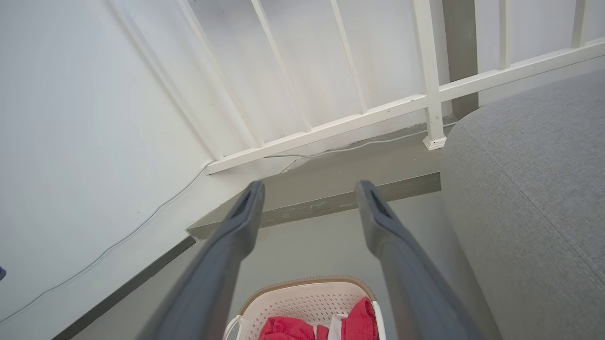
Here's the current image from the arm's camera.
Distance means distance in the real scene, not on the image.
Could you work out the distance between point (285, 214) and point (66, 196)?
721 mm
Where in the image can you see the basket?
(306, 299)
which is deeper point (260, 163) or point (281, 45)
Point (260, 163)
